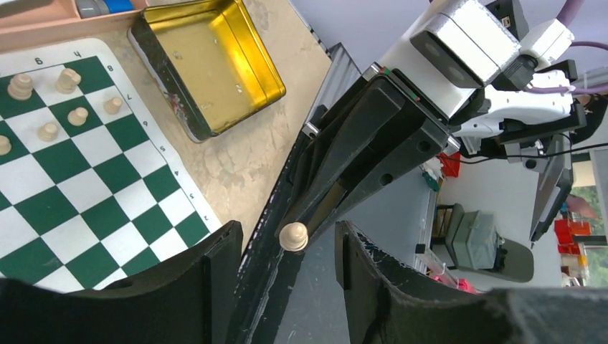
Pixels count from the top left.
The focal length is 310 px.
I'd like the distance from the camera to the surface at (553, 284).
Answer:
202.1 cm.
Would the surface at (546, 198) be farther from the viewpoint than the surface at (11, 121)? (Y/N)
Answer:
Y.
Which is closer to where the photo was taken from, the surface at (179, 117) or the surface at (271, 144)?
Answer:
The surface at (179, 117).
